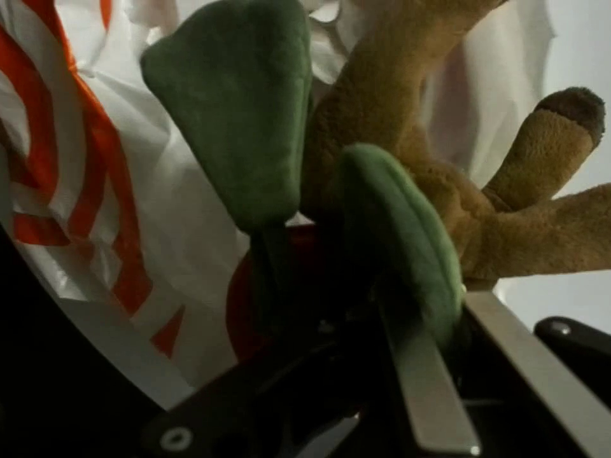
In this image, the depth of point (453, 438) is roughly 2.8 inches.
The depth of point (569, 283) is 12.9 inches.
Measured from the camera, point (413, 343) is 4.0 inches away.
